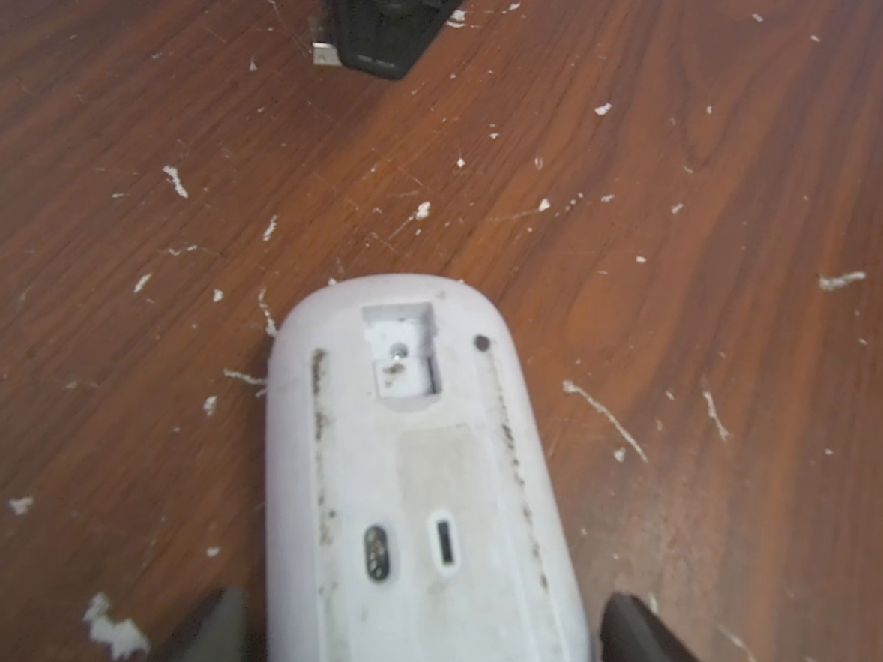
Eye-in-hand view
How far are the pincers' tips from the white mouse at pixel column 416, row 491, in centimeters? 1.9 centimeters
